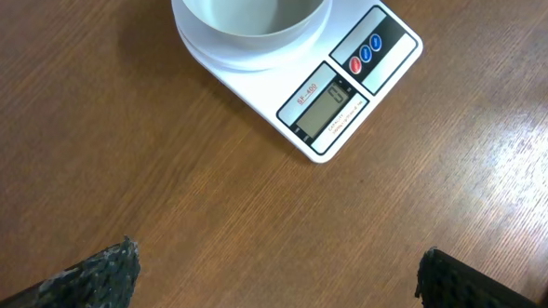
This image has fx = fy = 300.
[request] you're the gripper. is the scale at pixel (314, 83) less than 4 inches from your fingertips?
[reply] No.
